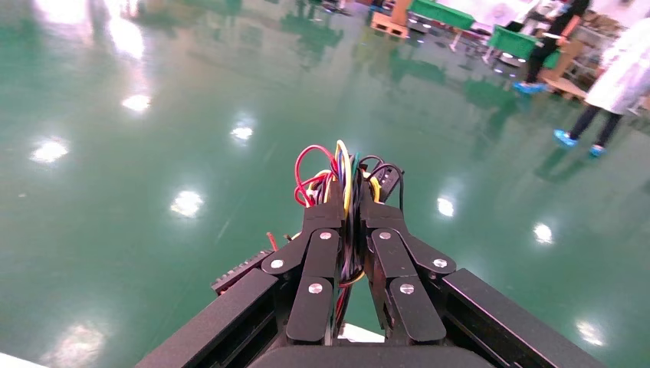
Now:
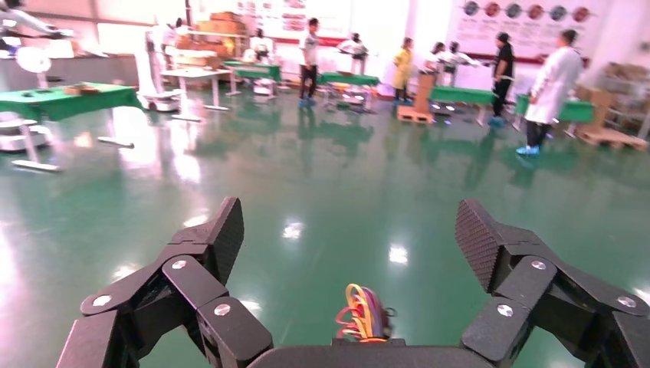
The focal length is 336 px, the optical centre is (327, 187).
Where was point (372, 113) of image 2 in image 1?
[346, 15]
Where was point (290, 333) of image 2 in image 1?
[231, 225]
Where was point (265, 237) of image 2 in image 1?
[212, 129]
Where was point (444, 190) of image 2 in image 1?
[403, 111]
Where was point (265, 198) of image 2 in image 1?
[216, 87]
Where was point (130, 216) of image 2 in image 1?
[50, 82]
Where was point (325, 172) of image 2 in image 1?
[285, 71]
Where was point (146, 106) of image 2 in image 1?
out of view
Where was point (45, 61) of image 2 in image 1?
out of view
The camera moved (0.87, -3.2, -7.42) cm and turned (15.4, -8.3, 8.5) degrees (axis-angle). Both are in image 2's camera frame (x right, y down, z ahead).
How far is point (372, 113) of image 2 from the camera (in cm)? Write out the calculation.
Match in image 1: (346, 15)
Lens distortion: small
With the camera's turn undone = (346, 15) rotated by (-15.4, 8.3, -8.5) degrees = (374, 111)
Disparity in x = 374 - 372 = 2 px, too small to triangulate
Depth: about 607.2 cm
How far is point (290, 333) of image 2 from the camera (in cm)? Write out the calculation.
Match in image 1: (231, 225)
Lens distortion: small
With the camera's turn undone = (231, 225) rotated by (-15.4, 8.3, -8.5) degrees = (291, 330)
Disparity in y = 330 - 333 = -3 px, too small to triangulate
Depth: about 157.6 cm
